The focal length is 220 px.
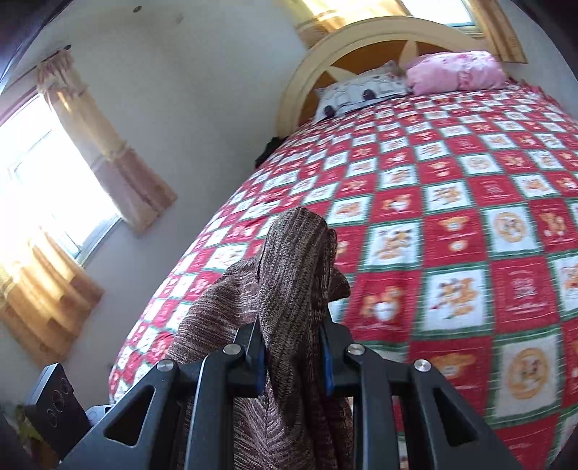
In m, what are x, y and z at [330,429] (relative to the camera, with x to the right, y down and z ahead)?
(0.017, 0.081, 0.074)

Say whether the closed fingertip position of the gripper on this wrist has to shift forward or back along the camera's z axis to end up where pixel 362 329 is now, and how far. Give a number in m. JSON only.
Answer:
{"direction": "forward", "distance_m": 0.102}

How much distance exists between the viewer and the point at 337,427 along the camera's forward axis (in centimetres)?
7.4

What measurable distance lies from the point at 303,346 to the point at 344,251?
0.877 ft

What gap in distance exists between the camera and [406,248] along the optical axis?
27.6 centimetres

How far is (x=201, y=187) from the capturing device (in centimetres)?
165.1

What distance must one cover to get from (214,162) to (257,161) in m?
0.415

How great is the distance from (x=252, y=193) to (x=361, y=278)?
2.095ft

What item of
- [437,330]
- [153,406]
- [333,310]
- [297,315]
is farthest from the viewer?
[333,310]

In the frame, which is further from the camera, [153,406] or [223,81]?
[223,81]

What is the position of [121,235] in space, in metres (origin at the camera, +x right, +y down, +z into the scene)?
(-1.137, -0.088, 1.159)

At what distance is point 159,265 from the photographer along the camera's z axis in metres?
1.360

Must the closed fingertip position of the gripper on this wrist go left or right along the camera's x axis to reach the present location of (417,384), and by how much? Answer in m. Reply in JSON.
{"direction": "right", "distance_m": 0.039}

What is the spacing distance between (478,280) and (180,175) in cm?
180.8

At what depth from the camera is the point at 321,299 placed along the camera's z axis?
0.326ft

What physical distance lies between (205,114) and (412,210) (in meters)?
2.059

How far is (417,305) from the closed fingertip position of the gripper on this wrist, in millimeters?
164

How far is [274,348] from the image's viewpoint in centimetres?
8.1

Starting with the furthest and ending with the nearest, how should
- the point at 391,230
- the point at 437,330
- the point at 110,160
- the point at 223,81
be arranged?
the point at 223,81 → the point at 110,160 → the point at 391,230 → the point at 437,330

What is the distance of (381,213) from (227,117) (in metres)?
2.006

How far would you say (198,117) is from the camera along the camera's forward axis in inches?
63.63

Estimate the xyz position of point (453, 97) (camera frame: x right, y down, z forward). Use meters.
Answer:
(0.677, -0.633, 0.571)

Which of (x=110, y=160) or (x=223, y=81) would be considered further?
(x=223, y=81)

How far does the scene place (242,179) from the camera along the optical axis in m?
1.985

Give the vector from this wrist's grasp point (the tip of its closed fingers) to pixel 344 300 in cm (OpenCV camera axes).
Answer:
(6.7, 3.0, 14.5)

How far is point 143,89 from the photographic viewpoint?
3.847 feet

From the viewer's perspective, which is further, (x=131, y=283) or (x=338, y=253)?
(x=131, y=283)
